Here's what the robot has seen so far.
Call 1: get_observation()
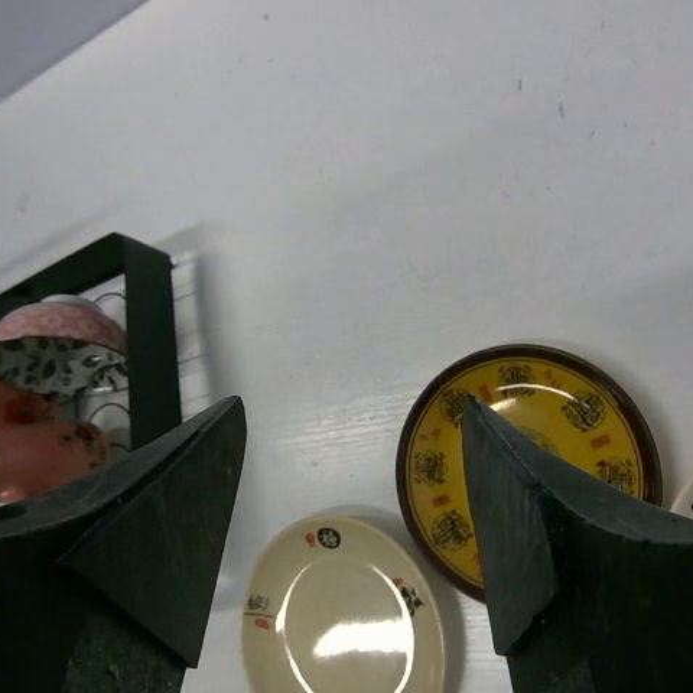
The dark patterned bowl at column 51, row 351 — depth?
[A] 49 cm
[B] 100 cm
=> A
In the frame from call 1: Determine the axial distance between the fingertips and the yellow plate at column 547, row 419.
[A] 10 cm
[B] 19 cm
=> A
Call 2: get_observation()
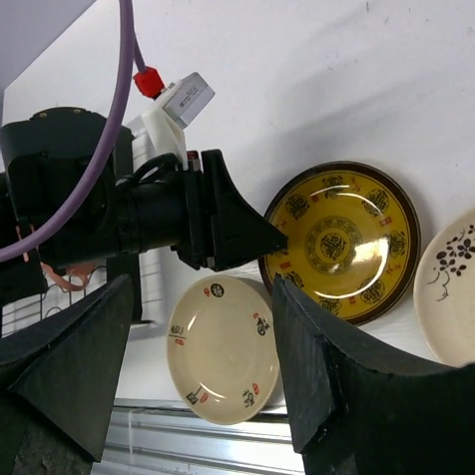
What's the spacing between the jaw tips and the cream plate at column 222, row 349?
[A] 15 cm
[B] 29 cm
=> B
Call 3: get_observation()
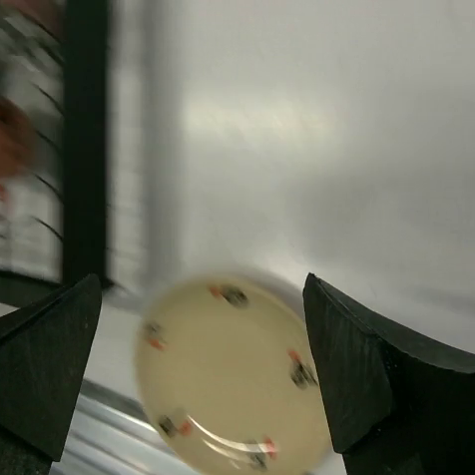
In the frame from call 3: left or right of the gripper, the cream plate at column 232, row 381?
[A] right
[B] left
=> A
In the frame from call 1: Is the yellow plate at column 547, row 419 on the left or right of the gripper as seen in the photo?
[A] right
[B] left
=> A
